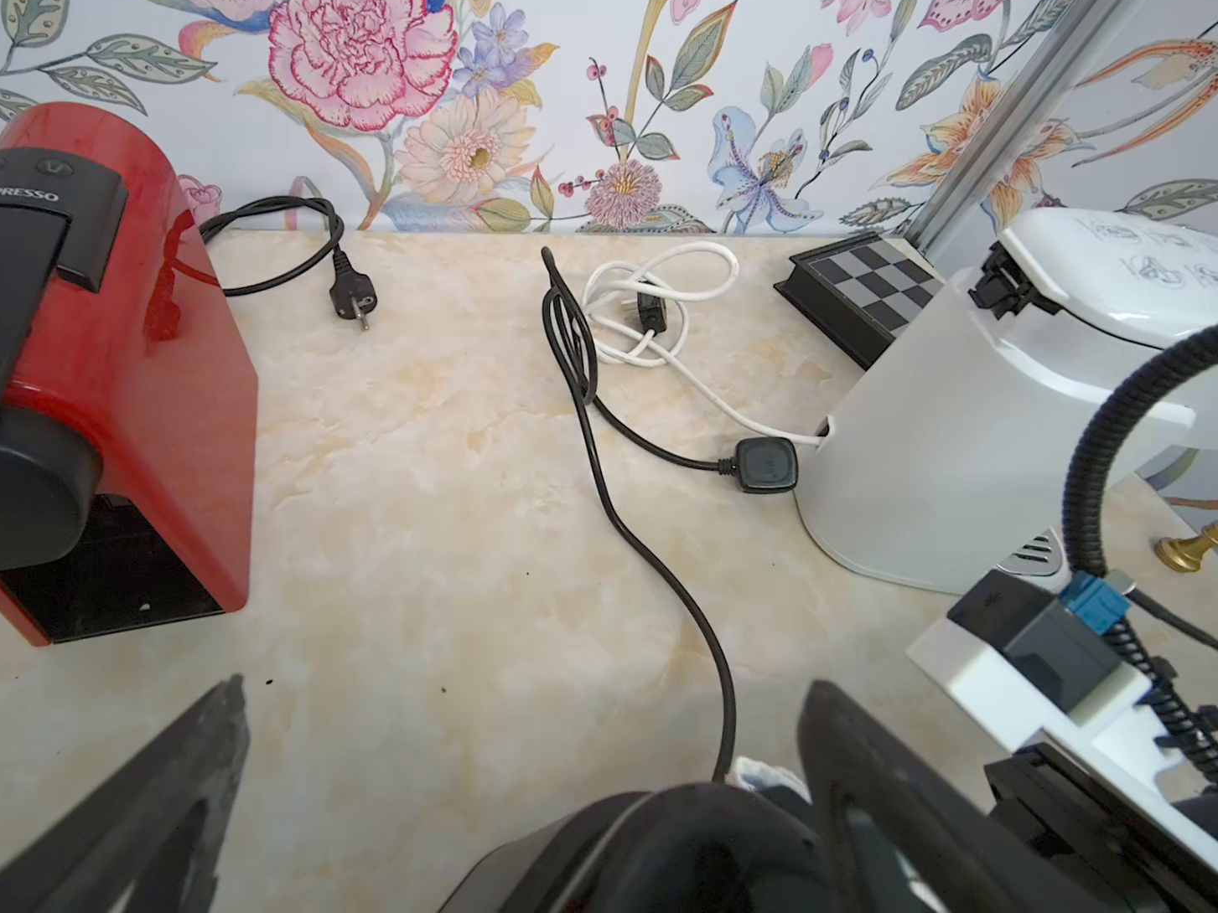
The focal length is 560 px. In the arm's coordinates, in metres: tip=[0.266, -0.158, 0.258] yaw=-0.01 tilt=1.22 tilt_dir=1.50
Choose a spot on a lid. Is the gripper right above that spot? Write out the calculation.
Lid: at (1146, 279)
Where the gripper would land: (437, 868)
Offset right in the picture ≈ 0.308 m
Offset up in the picture ≈ 0.197 m
Picture right, in the arm's axes = (cos(yaw), sin(yaw)) = (cos(-0.01), sin(-0.01)) = (1.000, -0.010)
Picture up, in the arm's axes = (-sin(yaw), cos(yaw)) = (0.010, 1.000)
Move = offset right × picture right + offset up × picture up = 0.308 × (1.000, -0.010) + 0.197 × (0.010, 1.000) = (0.310, 0.194) m
New position = tip + move = (0.266, -0.158) + (0.310, 0.194) = (0.576, 0.036) m
Length of the move = √(0.310² + 0.194²) = 0.366 m
Lined up (within 0.02 m)? 0.366 ≥ 0.02, so no
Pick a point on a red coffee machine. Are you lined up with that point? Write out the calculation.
Red coffee machine: at (39, 415)
Where the gripper would land: (437, 868)
Offset right in the picture ≈ -0.155 m
Offset up in the picture ≈ 0.096 m
Picture right, in the arm's axes = (cos(yaw), sin(yaw)) = (cos(-0.01), sin(-0.01)) = (1.000, -0.010)
Picture up, in the arm's axes = (-sin(yaw), cos(yaw)) = (0.010, 1.000)
Move = offset right × picture right + offset up × picture up = -0.155 × (1.000, -0.010) + 0.096 × (0.010, 1.000) = (-0.154, 0.098) m
New position = tip + move = (0.266, -0.158) + (-0.154, 0.098) = (0.112, -0.060) m
Length of the move = √((-0.154)² + 0.098²) = 0.183 m
Lined up (within 0.02 m)? 0.183 ≥ 0.02, so no
